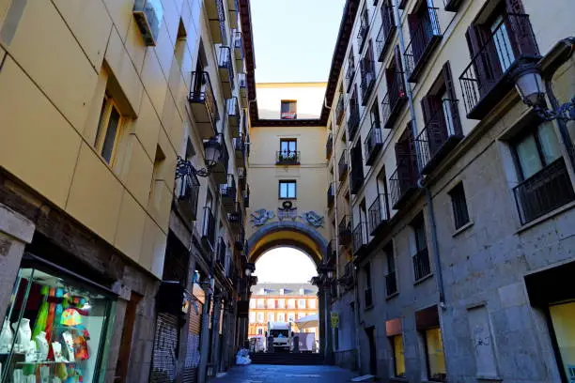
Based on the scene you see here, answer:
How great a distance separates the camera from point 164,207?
8.10m

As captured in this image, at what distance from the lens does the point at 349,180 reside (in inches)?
797

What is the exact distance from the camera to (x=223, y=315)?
18359mm

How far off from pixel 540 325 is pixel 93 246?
655cm

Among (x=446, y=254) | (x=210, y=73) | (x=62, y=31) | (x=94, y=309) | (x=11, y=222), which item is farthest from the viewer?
(x=210, y=73)

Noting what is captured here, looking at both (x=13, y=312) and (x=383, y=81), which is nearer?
(x=13, y=312)

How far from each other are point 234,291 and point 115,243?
18.1m

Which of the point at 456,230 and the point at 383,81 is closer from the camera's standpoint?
the point at 456,230

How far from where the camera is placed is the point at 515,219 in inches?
258

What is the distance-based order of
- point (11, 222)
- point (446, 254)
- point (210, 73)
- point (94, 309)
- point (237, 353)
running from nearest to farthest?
1. point (11, 222)
2. point (94, 309)
3. point (446, 254)
4. point (210, 73)
5. point (237, 353)

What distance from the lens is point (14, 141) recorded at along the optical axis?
3.34m

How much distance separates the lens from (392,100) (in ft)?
43.1

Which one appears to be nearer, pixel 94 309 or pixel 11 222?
pixel 11 222

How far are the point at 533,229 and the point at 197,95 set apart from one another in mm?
7979

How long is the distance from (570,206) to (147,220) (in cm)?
664

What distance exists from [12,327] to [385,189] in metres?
12.1

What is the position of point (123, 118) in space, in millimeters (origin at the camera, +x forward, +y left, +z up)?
(6383, 2666, 1184)

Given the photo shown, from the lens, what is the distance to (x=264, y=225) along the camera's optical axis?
26.9m

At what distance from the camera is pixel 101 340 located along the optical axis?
5727mm

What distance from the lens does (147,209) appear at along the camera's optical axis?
23.3 feet

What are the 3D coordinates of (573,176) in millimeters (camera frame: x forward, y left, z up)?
(5262, -3836, 195)

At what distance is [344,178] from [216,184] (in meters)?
9.12

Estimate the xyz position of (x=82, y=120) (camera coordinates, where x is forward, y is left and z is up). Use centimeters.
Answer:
(464, 243, 84)
